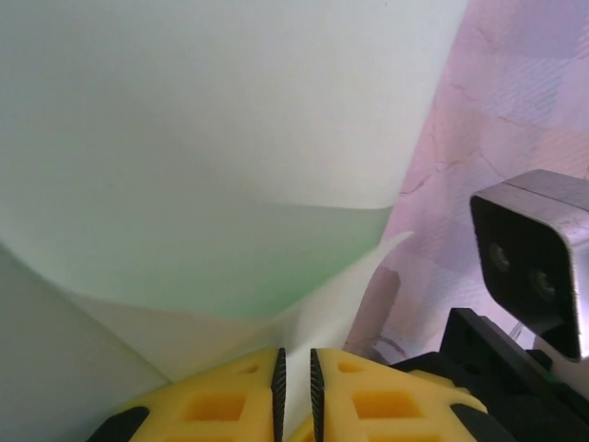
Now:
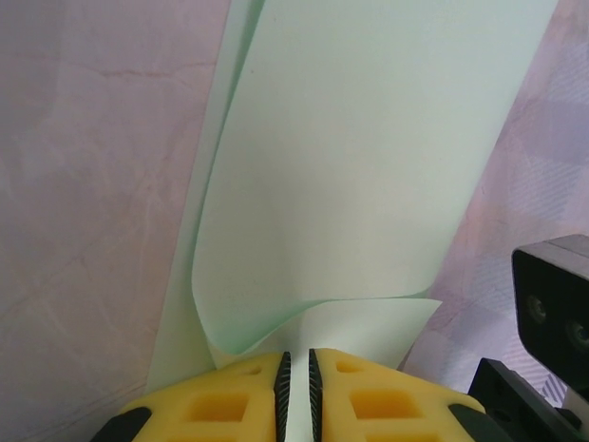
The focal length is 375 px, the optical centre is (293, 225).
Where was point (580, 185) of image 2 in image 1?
[582, 34]
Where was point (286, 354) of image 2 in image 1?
on the gripper
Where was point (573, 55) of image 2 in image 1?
out of view
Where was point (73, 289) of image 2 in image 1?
out of view
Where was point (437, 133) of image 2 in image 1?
out of view
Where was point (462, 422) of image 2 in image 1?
on the gripper
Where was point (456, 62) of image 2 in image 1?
out of view
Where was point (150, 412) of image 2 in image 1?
on the gripper
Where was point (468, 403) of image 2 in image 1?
on the gripper
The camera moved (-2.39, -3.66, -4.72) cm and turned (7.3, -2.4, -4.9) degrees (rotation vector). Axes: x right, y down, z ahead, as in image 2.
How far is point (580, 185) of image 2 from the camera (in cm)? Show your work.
Match in image 1: (582, 34)
Lens distortion: small
With the camera's turn undone = (582, 34) rotated by (-7.3, 2.4, 4.9) degrees = (605, 110)
Disparity in y = 110 - 185 = -75 px
Pixels from centre = 110 - 225 = -115 px
Depth = (focal length × move down - pixels from centre × move ahead) / disparity = (375 × (-3.66) - (-115) × (-4.72)) / (-75) = (-1372.5 - 542.8) / (-75) = -1915.3 / (-75) = 25.5 cm
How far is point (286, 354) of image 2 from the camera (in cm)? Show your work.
Match in image 1: it moves with the camera, so can't triangulate
Depth ≈ 8.5 cm
